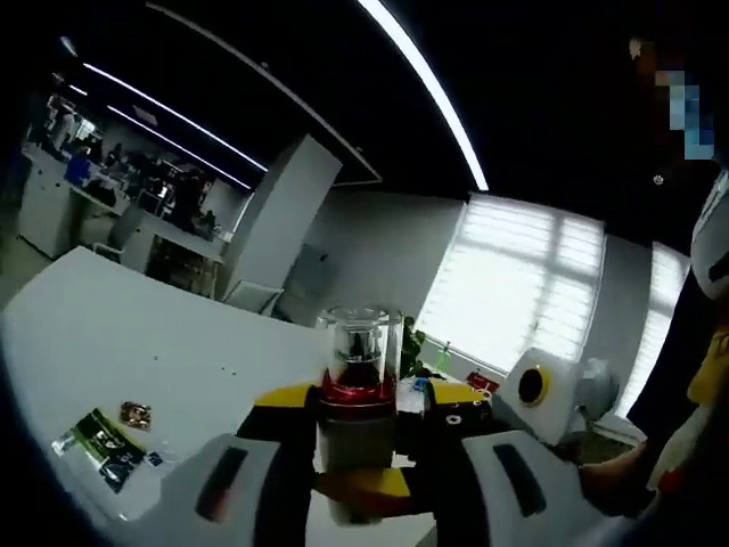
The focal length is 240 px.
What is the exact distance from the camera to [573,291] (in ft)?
5.58

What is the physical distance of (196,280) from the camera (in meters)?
3.07

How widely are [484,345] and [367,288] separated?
1.60 metres

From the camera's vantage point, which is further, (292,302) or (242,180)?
(242,180)

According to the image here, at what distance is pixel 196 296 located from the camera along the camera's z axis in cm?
90.8

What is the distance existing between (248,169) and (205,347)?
5.94 m

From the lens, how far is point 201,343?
586mm

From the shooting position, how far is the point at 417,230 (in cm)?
298.3

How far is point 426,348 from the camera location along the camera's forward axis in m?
2.37

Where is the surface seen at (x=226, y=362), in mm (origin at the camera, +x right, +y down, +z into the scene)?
(-420, 266, 577)

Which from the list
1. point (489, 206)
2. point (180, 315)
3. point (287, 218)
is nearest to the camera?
point (180, 315)

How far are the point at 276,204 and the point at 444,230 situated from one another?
6.827 ft

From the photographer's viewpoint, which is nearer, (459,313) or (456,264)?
(459,313)

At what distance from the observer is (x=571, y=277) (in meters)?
1.75

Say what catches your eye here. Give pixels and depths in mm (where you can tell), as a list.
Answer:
- potted plant (412, 348): 994 mm
- small gold packet (134, 414)
- white table (104, 342)

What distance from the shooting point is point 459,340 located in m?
2.27

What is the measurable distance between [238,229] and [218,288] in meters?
0.82

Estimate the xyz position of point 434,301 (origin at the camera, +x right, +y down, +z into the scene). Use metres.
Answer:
(0.716, 0.322, 2.566)
